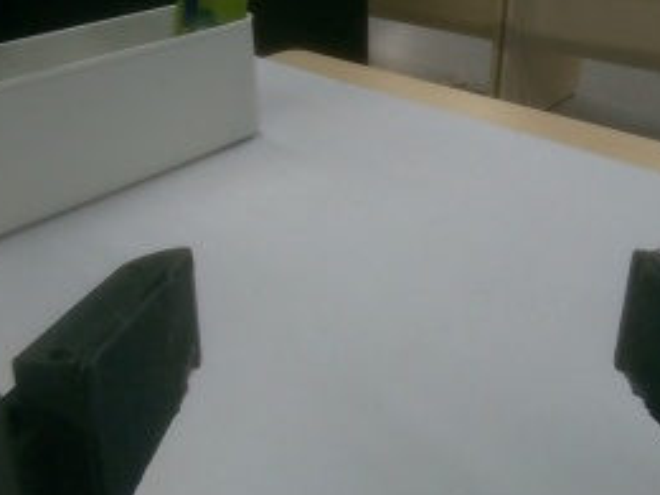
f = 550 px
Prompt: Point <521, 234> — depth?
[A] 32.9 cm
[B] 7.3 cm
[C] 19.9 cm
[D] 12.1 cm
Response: [A] 32.9 cm

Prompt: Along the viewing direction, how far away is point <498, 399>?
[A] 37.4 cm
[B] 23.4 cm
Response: [B] 23.4 cm

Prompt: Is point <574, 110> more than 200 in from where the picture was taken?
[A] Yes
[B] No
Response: [B] No

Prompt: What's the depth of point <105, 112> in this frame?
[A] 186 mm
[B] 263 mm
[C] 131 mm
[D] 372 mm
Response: [D] 372 mm

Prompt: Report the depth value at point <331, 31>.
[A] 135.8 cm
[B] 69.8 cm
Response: [A] 135.8 cm

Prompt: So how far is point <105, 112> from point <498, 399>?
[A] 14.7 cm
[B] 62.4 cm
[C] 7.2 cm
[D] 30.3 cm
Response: [D] 30.3 cm

